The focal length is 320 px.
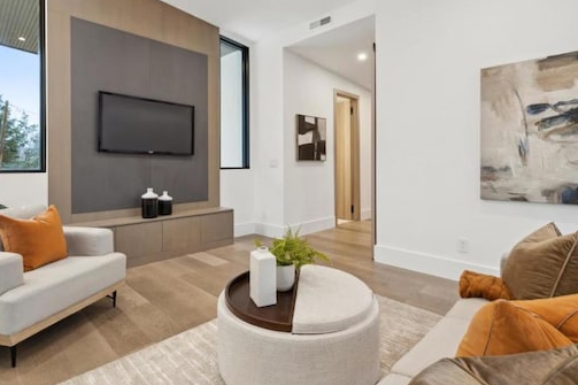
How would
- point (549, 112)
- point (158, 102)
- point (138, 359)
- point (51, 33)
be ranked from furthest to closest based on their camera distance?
point (158, 102), point (51, 33), point (549, 112), point (138, 359)

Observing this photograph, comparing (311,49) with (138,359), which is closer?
(138,359)

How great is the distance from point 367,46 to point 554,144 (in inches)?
114

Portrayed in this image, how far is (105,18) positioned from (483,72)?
12.9 ft

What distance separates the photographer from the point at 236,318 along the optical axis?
5.04 ft

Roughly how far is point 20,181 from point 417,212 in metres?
3.93

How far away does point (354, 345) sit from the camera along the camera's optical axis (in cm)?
146

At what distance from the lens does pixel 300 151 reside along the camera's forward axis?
5081mm

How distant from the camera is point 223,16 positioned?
427 cm

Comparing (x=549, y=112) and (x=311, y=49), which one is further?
(x=311, y=49)

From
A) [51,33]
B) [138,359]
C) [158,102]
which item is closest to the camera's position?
[138,359]

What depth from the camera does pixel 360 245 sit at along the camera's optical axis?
4.59 metres

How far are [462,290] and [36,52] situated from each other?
4.16m

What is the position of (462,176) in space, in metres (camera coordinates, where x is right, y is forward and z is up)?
(1.64, 3.10, 0.16)

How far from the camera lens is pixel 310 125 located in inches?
206

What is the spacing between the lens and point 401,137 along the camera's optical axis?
349cm

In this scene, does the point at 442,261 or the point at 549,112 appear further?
the point at 442,261

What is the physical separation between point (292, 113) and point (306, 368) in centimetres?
407

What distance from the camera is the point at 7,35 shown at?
2.90 m

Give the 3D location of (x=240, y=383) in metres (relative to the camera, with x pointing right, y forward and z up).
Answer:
(-0.22, 1.52, -0.86)

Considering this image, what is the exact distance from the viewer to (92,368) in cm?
179

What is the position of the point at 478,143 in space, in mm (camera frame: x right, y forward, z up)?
(1733, 2976, 462)

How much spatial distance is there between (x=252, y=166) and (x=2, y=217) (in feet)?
11.5
